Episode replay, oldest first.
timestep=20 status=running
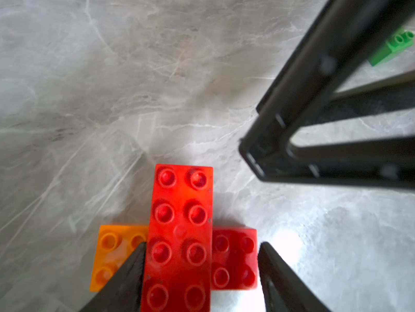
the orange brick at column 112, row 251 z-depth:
100 mm
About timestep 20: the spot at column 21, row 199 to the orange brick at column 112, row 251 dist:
77 mm
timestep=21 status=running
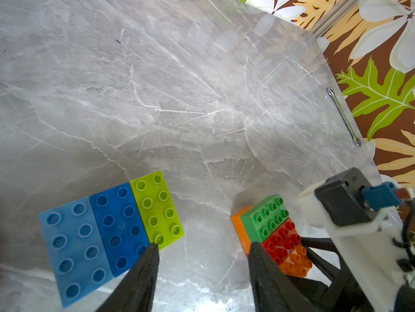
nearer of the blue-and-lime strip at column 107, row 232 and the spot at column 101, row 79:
the blue-and-lime strip at column 107, row 232
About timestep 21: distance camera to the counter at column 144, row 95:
235 mm
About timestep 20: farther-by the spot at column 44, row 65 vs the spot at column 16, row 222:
28 mm
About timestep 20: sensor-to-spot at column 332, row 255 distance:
136 mm
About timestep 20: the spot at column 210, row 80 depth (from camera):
158 mm
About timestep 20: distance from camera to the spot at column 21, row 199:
115 mm
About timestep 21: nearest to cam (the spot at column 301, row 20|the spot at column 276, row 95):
the spot at column 276, row 95
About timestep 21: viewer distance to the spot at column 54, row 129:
174 mm
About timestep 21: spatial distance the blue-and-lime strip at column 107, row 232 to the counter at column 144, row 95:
166 mm
